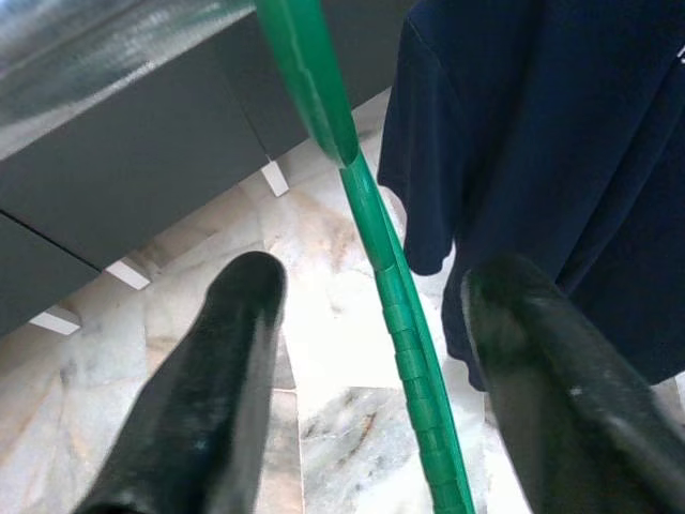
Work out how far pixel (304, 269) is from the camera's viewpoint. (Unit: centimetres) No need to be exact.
~92 centimetres
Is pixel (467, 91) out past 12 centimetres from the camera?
yes
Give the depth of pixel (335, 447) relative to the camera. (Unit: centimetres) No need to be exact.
~76 centimetres
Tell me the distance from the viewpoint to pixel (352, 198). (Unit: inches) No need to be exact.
~4 inches
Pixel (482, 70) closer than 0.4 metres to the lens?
yes
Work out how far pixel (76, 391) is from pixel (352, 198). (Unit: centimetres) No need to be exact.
~101 centimetres
